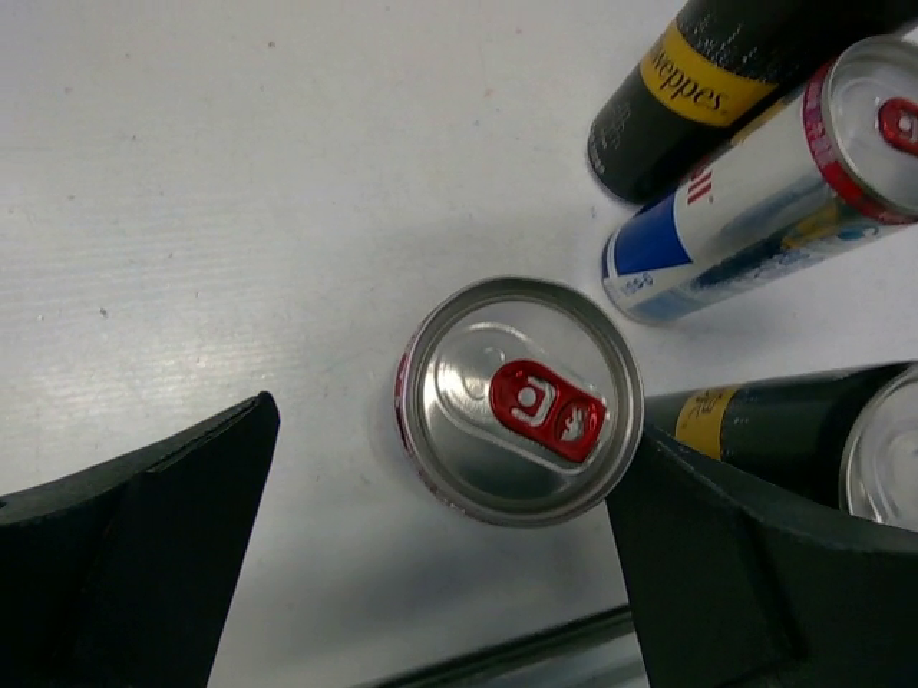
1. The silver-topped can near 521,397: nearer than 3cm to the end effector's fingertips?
nope
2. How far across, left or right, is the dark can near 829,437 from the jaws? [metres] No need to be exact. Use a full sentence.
The lateral shift required before the jaws line up with the dark can near 829,437 is 0.08m to the right.
